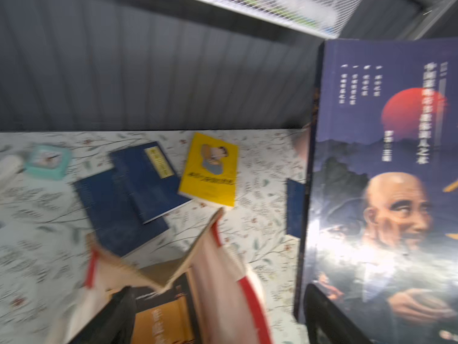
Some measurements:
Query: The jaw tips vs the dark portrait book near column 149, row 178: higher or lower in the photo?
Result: lower
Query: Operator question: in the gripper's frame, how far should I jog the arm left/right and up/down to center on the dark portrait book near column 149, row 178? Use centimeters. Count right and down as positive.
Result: (-16.1, 13.1)
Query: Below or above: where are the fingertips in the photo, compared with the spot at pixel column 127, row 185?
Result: below
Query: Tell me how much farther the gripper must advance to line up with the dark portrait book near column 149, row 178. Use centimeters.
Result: 37.4
